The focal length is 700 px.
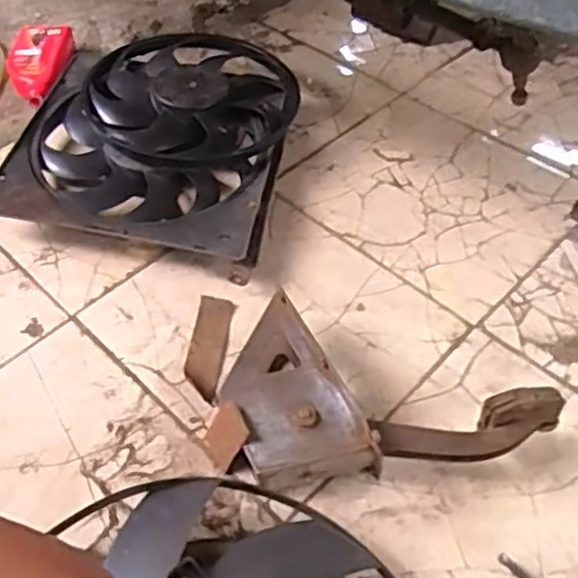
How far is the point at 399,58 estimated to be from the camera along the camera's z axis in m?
1.423

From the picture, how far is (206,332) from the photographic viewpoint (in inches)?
38.14

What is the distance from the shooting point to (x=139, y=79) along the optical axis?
1157 millimetres

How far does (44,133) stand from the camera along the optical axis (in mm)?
1117

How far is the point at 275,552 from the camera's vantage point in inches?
29.42

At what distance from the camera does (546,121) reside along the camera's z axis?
132.9 cm

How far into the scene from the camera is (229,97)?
1.182 meters

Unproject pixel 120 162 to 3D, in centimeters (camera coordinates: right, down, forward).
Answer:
(-27.6, -20.7, 109.7)

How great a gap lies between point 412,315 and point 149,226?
398 mm

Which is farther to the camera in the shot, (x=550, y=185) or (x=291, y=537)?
(x=550, y=185)

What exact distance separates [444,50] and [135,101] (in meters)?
0.675

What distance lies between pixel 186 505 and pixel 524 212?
74.5cm

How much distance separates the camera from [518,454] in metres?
0.920

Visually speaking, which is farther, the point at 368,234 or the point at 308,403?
the point at 368,234

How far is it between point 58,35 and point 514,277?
2.948 ft

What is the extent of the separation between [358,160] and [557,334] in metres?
0.418

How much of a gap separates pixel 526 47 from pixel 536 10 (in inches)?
6.98

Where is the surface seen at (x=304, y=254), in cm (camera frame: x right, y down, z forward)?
(1.8, -5.7, 108.3)

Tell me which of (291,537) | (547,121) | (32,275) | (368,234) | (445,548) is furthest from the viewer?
(547,121)

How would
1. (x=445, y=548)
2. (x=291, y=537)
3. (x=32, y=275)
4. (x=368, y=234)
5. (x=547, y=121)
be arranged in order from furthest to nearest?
(x=547, y=121)
(x=368, y=234)
(x=32, y=275)
(x=445, y=548)
(x=291, y=537)

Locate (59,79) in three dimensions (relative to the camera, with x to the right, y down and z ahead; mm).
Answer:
(-413, -379, 1185)

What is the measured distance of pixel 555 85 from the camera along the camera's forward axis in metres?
1.399

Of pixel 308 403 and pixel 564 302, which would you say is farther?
pixel 564 302
